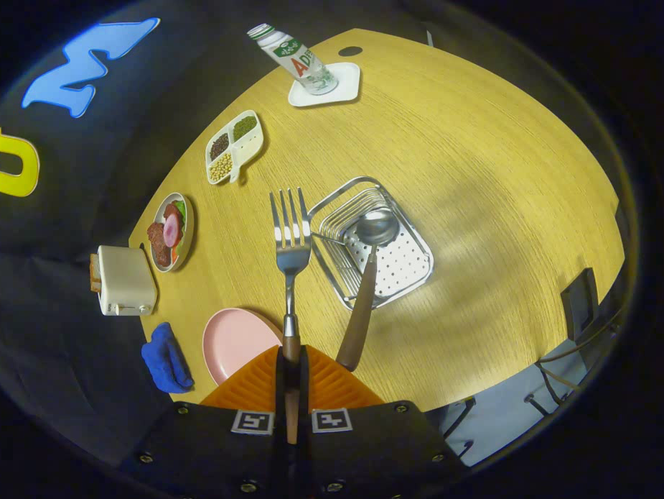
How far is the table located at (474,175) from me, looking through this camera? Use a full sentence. The z-distance from the camera to the table located at (474,175) is 23.2 centimeters.
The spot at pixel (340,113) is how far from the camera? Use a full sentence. The spot at pixel (340,113) lies at roughly 32.5 centimeters from the camera.
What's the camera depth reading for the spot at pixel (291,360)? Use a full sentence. The distance from the camera to the spot at pixel (291,360) is 11.6 centimeters.
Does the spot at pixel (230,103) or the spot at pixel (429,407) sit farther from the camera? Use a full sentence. In this photo, of the spot at pixel (230,103) and the spot at pixel (429,407), the more distant one is the spot at pixel (230,103).
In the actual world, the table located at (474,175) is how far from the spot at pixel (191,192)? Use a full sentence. The 3D distance between the table located at (474,175) and the spot at pixel (191,192) comes to 55.4 centimeters.
